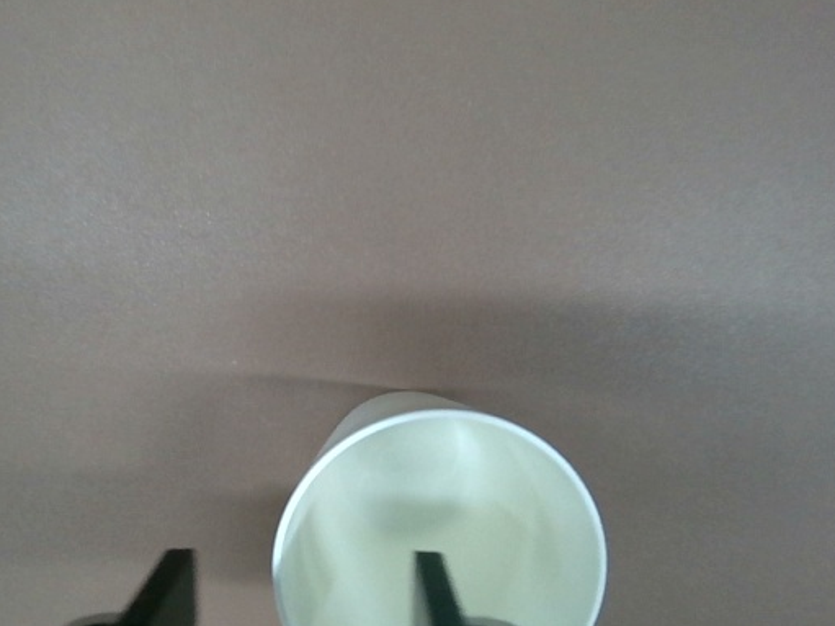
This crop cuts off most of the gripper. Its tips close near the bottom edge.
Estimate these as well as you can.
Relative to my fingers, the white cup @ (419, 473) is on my right.
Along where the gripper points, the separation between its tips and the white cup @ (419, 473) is 6.3 centimetres.
